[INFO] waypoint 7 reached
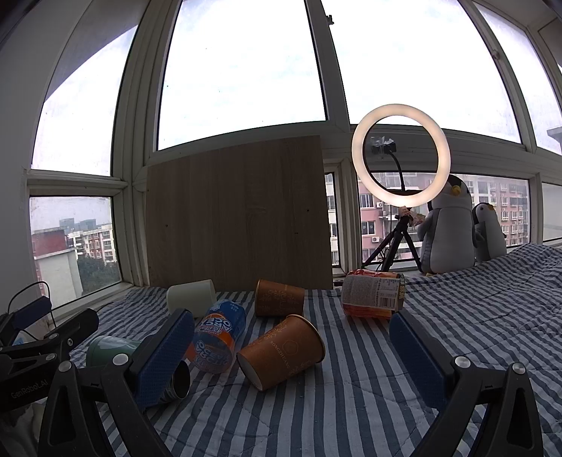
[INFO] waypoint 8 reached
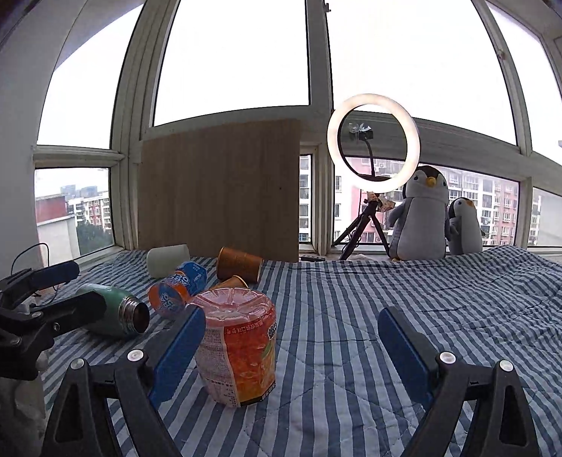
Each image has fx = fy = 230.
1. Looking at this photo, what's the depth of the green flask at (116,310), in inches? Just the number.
9.4
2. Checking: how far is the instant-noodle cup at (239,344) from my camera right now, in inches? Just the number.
6.3
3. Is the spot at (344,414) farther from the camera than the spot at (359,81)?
nope
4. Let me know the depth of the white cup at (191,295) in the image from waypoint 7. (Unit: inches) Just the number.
16.5
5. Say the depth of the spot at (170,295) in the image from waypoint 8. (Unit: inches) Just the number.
12.4
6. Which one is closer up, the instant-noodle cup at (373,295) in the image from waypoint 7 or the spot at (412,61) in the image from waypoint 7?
instant-noodle cup at (373,295) in the image from waypoint 7
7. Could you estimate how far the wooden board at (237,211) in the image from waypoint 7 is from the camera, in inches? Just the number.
24.1
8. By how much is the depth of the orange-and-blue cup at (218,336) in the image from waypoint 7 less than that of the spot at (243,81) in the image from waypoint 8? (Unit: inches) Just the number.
16.5
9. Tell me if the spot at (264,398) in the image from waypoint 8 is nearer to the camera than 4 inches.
nope
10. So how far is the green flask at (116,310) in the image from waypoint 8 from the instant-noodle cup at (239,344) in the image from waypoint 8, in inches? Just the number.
8.1
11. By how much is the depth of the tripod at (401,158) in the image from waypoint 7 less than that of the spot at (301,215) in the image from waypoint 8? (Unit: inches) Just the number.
6.5
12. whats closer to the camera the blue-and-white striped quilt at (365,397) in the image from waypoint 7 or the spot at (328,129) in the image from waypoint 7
blue-and-white striped quilt at (365,397) in the image from waypoint 7
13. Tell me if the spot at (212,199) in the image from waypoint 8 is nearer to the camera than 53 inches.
yep
